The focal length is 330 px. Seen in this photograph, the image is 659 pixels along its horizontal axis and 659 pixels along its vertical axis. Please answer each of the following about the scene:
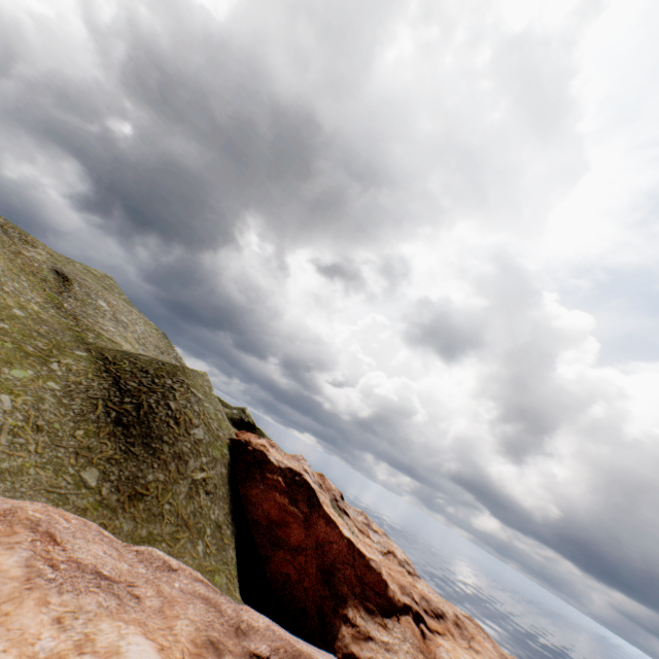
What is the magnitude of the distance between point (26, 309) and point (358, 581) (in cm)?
4510

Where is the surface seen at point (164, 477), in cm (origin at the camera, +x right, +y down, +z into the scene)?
(-1335, 1194, 2662)

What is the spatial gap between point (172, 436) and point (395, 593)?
93.5ft

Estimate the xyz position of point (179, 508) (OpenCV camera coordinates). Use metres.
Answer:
(-11.83, 14.11, 26.02)

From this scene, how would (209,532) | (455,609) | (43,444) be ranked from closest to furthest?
(43,444), (209,532), (455,609)

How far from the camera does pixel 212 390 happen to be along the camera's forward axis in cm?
4103

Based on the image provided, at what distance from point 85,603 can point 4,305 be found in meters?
30.4

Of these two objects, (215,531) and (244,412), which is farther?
(244,412)

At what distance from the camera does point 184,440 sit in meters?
31.2

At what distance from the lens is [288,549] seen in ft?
105

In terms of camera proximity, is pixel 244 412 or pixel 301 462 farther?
pixel 244 412

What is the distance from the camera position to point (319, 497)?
35.4 metres

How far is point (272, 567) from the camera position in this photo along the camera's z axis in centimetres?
3086

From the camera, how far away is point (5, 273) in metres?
38.5

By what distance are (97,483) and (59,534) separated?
266 inches

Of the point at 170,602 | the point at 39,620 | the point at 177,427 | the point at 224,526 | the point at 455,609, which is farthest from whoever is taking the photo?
the point at 455,609

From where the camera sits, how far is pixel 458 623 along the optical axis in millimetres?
40188

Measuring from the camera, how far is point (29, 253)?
53.5 metres

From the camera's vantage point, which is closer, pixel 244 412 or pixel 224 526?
pixel 224 526

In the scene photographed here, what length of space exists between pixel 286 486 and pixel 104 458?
709 inches

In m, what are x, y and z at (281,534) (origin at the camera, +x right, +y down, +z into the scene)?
(-4.77, 20.48, 32.84)

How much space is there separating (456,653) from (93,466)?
39.8 meters

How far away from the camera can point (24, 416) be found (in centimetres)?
2239
